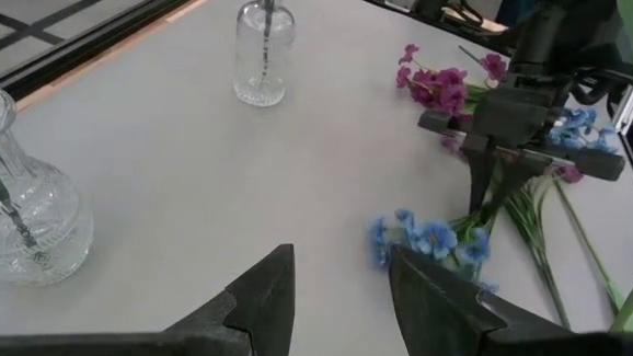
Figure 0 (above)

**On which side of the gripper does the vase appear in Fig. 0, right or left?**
Left.

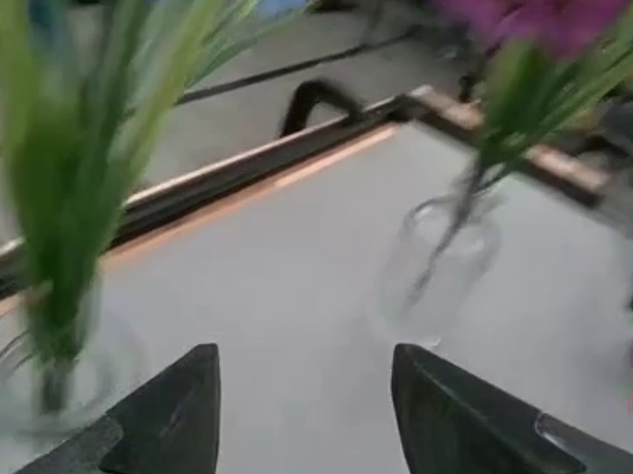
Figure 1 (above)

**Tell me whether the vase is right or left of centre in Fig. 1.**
Right.

